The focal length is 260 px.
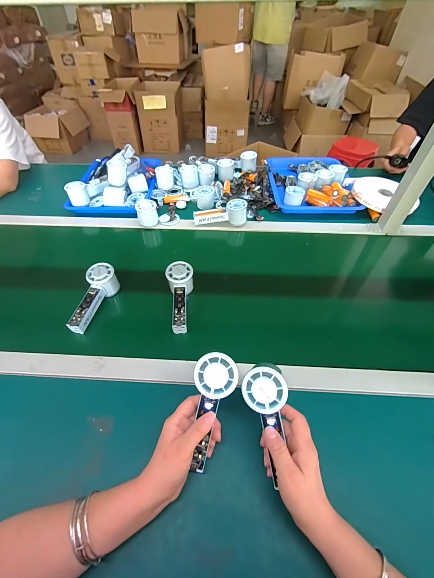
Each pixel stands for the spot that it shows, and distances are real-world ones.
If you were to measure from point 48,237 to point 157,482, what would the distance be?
999 millimetres

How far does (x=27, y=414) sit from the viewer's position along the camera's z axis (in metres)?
0.404

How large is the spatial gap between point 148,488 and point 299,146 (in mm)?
2741

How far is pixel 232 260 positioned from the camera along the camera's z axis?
0.827 m

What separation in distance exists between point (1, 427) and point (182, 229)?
1.910 feet

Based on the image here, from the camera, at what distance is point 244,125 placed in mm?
2485

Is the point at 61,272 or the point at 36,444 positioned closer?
the point at 36,444

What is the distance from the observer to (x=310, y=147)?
7.736 feet

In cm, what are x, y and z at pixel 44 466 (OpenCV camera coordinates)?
(-24.7, 25.2, 36.4)

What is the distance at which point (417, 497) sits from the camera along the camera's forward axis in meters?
0.364

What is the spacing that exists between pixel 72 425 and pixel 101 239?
2.137ft

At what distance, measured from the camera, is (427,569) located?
324 mm

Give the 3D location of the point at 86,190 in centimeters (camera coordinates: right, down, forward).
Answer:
(-39.7, -29.9, 77.7)

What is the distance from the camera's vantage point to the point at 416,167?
24.01 inches

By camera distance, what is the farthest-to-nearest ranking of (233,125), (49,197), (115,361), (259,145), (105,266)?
(233,125)
(259,145)
(49,197)
(105,266)
(115,361)

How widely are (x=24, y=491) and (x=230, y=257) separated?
2.226 ft

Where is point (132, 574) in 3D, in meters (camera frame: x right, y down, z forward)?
(-0.099, 0.331, 0.299)

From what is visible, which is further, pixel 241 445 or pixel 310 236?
pixel 310 236

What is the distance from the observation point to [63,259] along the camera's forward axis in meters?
1.071

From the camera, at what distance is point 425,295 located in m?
0.868

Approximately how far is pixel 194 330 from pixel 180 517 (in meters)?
0.324

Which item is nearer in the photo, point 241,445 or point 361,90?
point 241,445

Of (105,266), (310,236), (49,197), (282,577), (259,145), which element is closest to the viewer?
(282,577)
